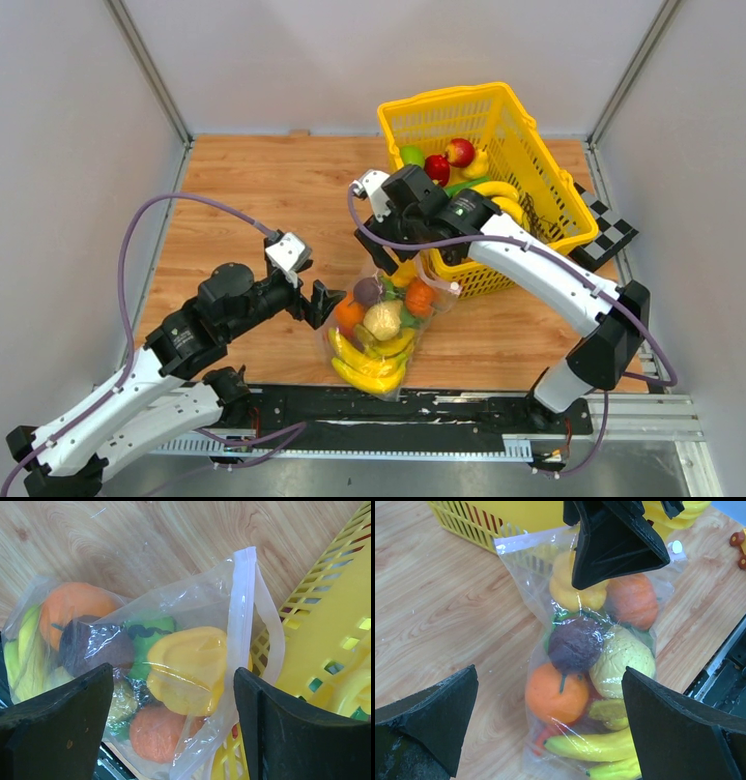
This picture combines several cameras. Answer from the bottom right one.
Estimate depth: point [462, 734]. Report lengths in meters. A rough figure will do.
The z-distance from the camera to point [462, 734] is 0.12 meters.
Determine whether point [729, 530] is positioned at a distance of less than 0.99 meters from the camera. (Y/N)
Y
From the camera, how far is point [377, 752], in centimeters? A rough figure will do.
Point [377, 752] is at a depth of 6 centimeters.
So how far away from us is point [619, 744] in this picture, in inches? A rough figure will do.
Point [619, 744] sits 12 inches from the camera.
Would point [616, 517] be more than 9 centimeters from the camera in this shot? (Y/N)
Y
